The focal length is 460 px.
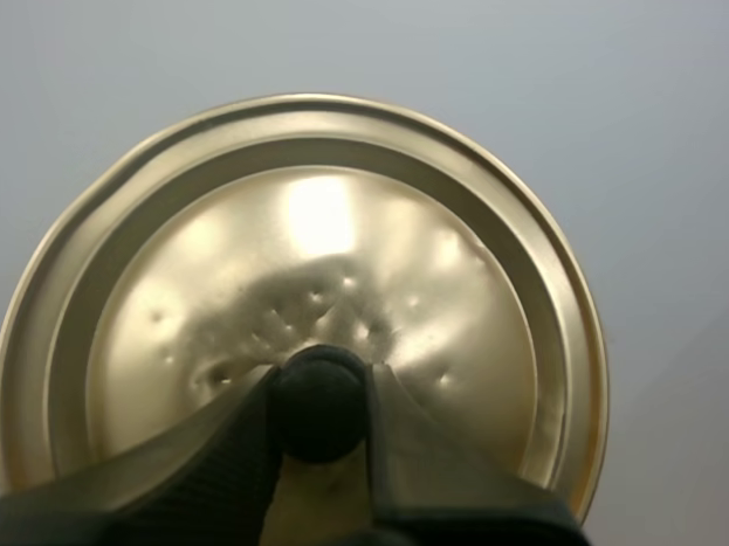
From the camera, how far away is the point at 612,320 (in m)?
0.372

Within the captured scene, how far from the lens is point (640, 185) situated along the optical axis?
35.1 centimetres

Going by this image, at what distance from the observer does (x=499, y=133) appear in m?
0.322

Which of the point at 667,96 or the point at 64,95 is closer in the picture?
the point at 64,95

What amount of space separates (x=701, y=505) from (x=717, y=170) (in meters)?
0.326

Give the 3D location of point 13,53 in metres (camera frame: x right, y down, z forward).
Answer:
(-0.203, -0.128, 0.265)

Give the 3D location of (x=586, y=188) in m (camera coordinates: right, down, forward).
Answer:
(0.169, -0.064, 0.342)

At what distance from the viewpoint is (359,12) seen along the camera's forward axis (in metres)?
0.293

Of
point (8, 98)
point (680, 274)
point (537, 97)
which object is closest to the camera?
point (8, 98)

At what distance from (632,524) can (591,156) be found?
35.2cm

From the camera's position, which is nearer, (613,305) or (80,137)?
(80,137)

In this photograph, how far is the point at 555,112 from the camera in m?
0.327

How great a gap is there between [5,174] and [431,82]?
0.272 meters

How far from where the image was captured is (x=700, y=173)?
0.359 meters

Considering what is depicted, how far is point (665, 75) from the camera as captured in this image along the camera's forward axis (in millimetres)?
339

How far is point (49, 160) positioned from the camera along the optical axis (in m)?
0.275

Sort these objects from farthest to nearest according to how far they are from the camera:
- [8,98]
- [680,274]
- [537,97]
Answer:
[680,274] > [537,97] > [8,98]

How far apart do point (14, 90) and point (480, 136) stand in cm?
29.2

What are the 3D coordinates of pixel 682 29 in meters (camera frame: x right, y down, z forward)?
(0.241, -0.184, 0.336)

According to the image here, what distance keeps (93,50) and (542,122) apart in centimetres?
29.7

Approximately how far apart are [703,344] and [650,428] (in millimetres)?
89

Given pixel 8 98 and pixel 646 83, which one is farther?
pixel 646 83

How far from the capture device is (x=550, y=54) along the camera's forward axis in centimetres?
32.0
